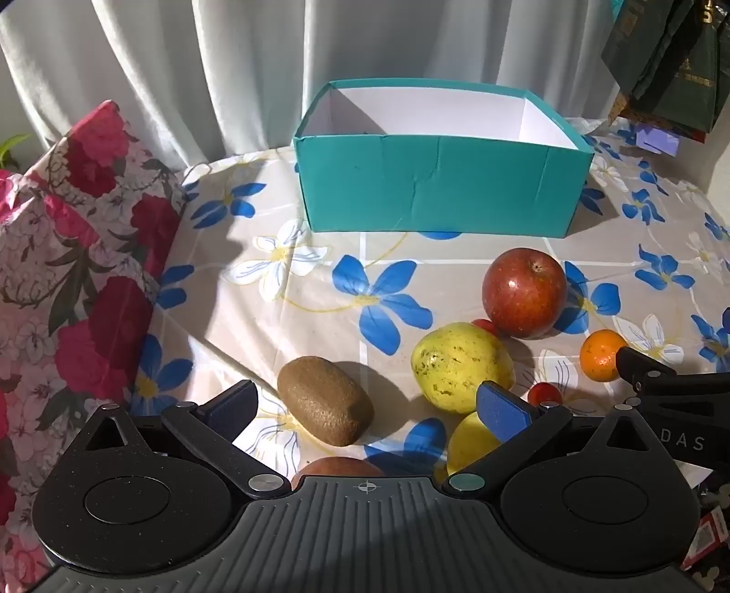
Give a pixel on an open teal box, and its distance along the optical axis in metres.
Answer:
(438, 187), 0.298 metres

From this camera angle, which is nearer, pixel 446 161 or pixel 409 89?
pixel 446 161

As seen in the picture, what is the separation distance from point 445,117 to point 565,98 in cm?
33.4

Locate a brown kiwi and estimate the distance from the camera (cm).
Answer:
(324, 399), 19.9 cm

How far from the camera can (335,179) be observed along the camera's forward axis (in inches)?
11.76

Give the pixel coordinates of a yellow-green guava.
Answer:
(461, 365)

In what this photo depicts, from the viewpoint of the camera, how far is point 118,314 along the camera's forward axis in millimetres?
250

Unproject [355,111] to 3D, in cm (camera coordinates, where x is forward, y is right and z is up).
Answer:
(43.0, -1.4, 26.8)

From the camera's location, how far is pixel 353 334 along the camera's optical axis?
272 mm

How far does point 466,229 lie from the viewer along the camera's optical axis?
0.336 meters

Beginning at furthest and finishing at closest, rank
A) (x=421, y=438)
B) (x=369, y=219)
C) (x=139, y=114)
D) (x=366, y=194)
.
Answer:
1. (x=139, y=114)
2. (x=369, y=219)
3. (x=366, y=194)
4. (x=421, y=438)

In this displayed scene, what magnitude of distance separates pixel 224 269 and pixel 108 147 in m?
0.212

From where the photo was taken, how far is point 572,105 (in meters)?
0.526

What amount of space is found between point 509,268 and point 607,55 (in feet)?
1.781

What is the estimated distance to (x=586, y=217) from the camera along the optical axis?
35.7 centimetres

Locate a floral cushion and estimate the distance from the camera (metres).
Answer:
[78, 256], 0.220 metres

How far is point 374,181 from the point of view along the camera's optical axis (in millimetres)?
298

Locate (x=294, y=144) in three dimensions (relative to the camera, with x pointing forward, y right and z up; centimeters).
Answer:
(27.5, -6.2, 13.8)

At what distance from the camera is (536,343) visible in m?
0.255

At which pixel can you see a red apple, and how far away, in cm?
(525, 292), 22.8 cm

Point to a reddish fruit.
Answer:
(338, 470)

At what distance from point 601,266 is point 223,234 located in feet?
1.396

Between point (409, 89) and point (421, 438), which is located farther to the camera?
point (409, 89)
